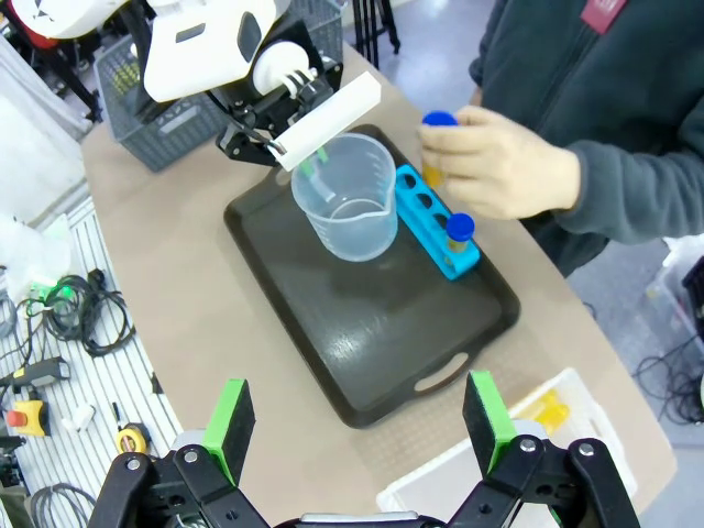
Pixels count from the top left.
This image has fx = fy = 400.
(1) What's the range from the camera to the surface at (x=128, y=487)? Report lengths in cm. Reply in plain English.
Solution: Along the camera's viewing axis, the surface at (x=128, y=487) is 7.5 centimeters out.
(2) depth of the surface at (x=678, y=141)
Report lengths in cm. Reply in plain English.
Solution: Measured from the camera, the surface at (x=678, y=141) is 35.7 centimeters away.
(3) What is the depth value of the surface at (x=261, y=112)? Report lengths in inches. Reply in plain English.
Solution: In camera coordinates, the surface at (x=261, y=112) has a depth of 9.0 inches.
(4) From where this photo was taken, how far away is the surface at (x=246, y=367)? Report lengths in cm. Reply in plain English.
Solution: The range from the camera to the surface at (x=246, y=367) is 54.8 centimeters.
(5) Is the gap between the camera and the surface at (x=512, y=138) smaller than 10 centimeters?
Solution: No
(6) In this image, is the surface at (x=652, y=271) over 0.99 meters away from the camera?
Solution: Yes
